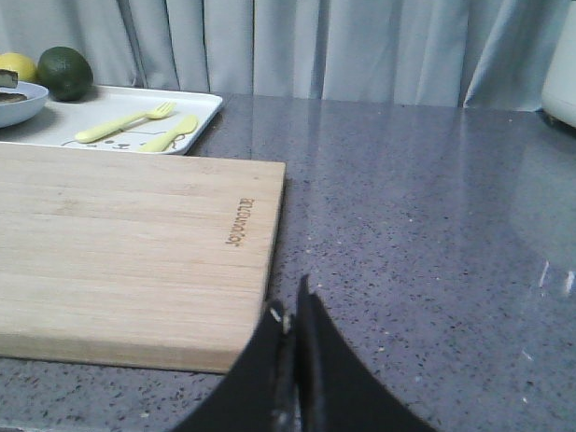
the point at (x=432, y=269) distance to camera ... 30.4 cm
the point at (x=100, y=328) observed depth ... 21.2 cm
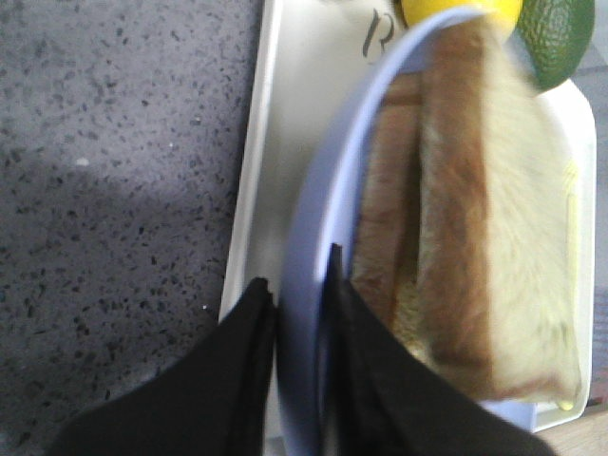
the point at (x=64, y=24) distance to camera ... 13.4 cm
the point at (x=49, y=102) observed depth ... 13.0 cm
